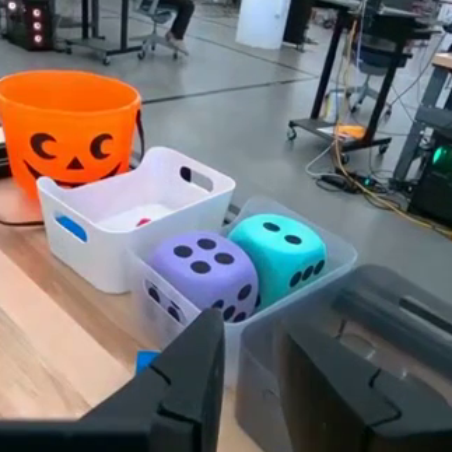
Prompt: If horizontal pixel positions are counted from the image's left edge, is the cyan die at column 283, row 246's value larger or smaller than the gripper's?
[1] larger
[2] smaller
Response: 1

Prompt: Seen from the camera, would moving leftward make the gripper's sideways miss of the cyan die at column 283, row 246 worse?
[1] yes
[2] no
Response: 1

